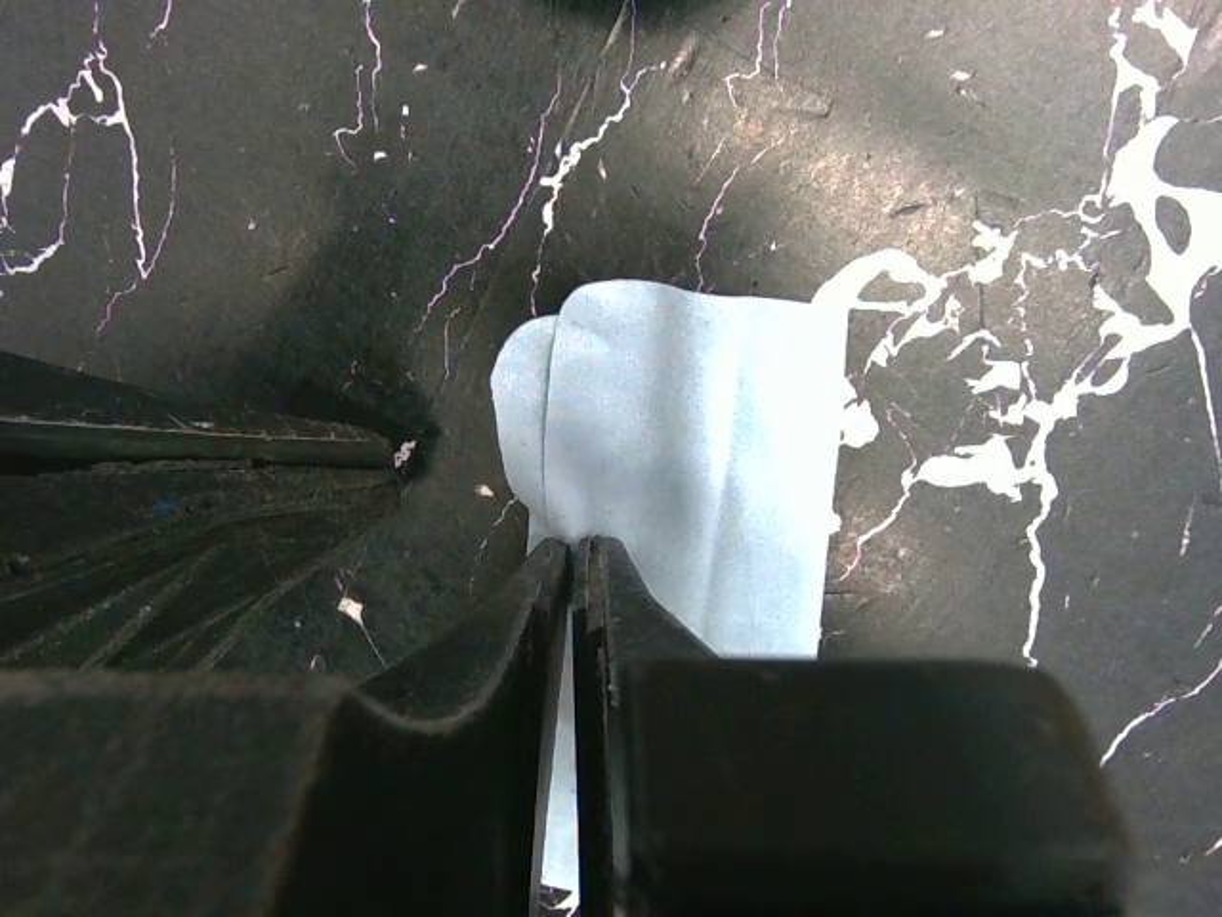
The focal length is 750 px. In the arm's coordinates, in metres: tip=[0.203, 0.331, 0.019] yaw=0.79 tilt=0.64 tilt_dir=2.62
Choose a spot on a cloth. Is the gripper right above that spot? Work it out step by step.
Cloth: at (669, 419)
Going straight down, the gripper lands at: (571, 550)
Gap right in the picture: about 0.019 m
Gap up in the picture: about 0.027 m
Picture right, in the arm's axes = (cos(yaw), sin(yaw)) = (cos(0.79), sin(0.79)) = (0.704, 0.710)
Picture up, in the arm's axes = (-sin(yaw), cos(yaw)) = (-0.710, 0.704)
Move = gap right * picture right + gap up * picture up = 0.019 * (0.704, 0.710) + 0.027 * (-0.710, 0.704) = (-0.006, 0.032) m
Goal = tip + move = (0.203, 0.331) + (-0.006, 0.032) = (0.197, 0.363) m
Length of the move = sqrt((-0.006)^2 + 0.032^2) = 0.033 m
Lined up (within 0.02 m)? 0.033 >= 0.02, so no
